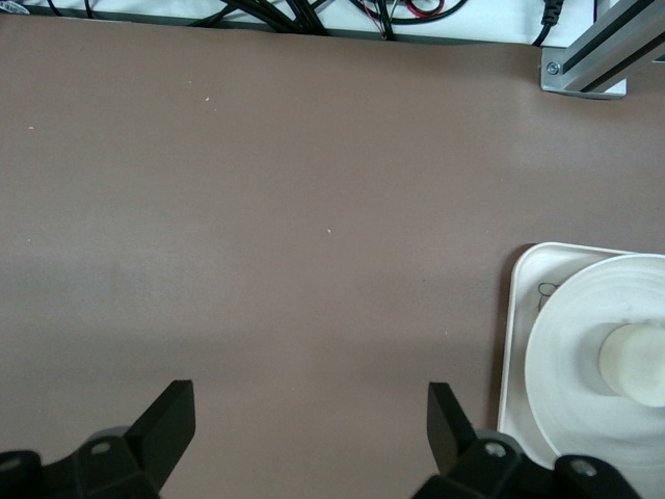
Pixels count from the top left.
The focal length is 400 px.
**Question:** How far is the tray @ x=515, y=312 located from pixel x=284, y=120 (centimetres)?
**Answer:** Approx. 26.9 centimetres

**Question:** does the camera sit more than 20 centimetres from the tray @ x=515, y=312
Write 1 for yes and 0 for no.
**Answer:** 1

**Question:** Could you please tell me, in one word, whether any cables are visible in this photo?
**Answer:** Yes

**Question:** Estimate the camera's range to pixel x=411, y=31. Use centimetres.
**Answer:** Approx. 37.9 centimetres

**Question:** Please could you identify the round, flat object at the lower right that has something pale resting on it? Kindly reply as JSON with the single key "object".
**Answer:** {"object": "white plate"}

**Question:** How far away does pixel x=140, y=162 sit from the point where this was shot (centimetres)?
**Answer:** Approx. 35.4 centimetres

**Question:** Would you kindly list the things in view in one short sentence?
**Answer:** I can see a brownish tabletop, black gripper fingers, a white plate with a pale rounded item on a white tray, a metal bar and some cables.

